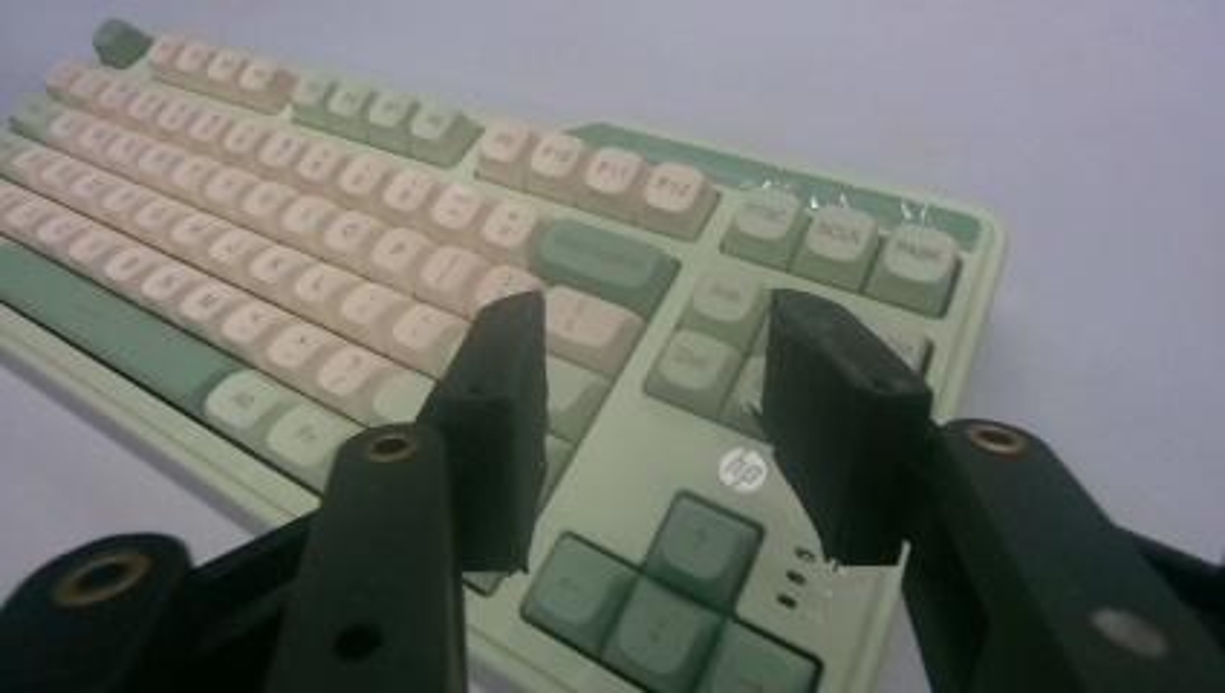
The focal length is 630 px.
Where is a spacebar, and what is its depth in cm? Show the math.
Location: (177, 368)
Edges: (93, 353), (123, 300)
Span in the image = √((123 − 93)² + (353 − 300)²) = 61 px
Actual span ≈ 1.7 cm
Depth = focal length × actual span ÷ span in the image = 630 × 1.7 ÷ 61 = 17.6 cm
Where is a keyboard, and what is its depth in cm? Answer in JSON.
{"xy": [273, 218], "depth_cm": 19.4}
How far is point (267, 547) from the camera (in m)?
0.067
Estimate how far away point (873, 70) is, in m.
0.247
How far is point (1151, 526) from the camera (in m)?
0.144
